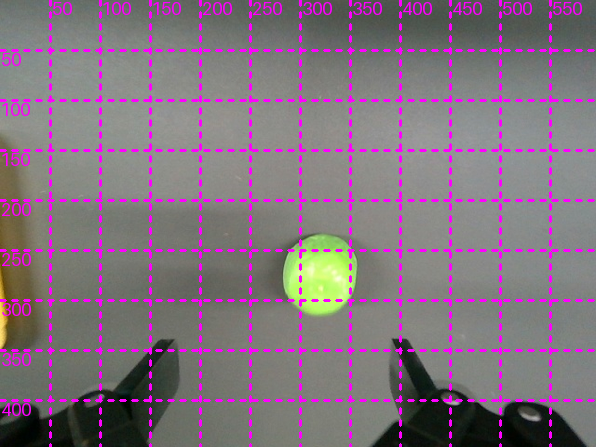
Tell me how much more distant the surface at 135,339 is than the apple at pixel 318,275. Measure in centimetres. about 9.3 centimetres
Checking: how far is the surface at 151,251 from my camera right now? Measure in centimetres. about 39.0 centimetres
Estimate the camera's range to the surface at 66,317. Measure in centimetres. about 41.2 centimetres
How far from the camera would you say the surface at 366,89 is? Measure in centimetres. about 34.4 centimetres
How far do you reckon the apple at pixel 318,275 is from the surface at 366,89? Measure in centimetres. about 18.2 centimetres
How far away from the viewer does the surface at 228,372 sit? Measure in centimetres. about 41.9 centimetres
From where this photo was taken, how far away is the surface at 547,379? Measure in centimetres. about 40.4 centimetres
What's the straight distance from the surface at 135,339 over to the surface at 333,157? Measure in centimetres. about 30.5 centimetres
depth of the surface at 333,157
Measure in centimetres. about 36.0 centimetres
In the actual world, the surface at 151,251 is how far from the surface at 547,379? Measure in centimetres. about 46.4 centimetres
